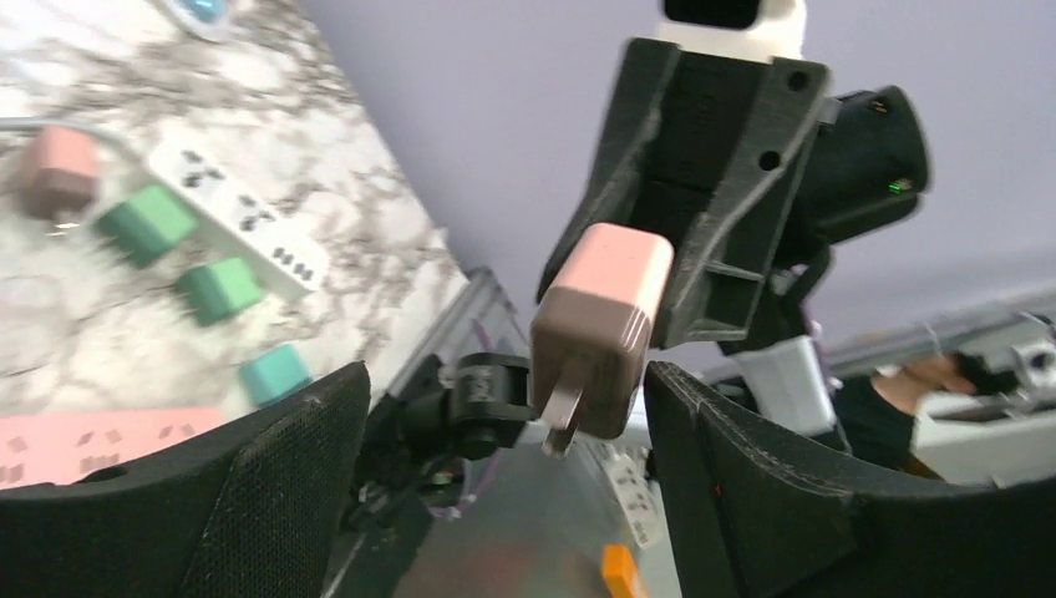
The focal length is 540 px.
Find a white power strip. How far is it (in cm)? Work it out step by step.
Location: (250, 231)
Opposite edges: (214, 244), (258, 195)
Apparent size = √((258 - 214)² + (244 - 195)²) = 66 px
Actual size ≈ 5.4 cm
Depth = focal length · actual size / apparent size = 540 · 5.4 / 66 = 44.2 cm
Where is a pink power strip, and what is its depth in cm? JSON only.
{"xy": [56, 445], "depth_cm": 28.5}
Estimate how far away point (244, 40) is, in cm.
53.2
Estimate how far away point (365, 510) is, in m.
0.472
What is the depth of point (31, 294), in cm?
31.9
